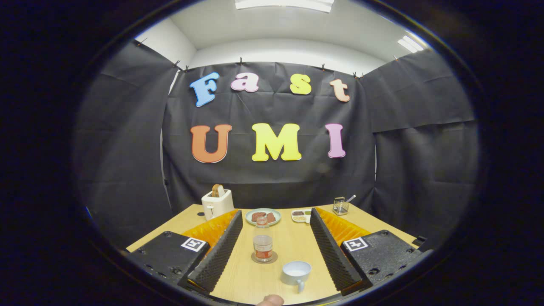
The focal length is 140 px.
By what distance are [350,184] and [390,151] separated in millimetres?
490

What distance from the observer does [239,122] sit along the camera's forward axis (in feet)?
3.140

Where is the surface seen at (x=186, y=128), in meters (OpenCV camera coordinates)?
(-0.693, -0.261, 0.900)

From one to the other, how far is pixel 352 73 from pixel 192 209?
2.058 m

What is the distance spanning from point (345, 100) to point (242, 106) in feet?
2.958

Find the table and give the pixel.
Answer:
(238, 276)

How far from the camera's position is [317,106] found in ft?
3.362

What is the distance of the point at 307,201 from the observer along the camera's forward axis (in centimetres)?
98.8

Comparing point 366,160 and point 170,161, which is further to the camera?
point 366,160

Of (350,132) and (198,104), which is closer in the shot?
(198,104)

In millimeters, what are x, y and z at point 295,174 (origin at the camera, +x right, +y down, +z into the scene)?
(138, 131, 977)

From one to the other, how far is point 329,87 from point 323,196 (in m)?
1.077

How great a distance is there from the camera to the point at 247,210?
0.838 meters

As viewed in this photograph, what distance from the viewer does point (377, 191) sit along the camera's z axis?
3.284 feet

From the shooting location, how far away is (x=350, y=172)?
1.034m

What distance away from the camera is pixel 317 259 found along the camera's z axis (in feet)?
1.196

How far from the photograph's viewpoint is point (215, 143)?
3.051ft
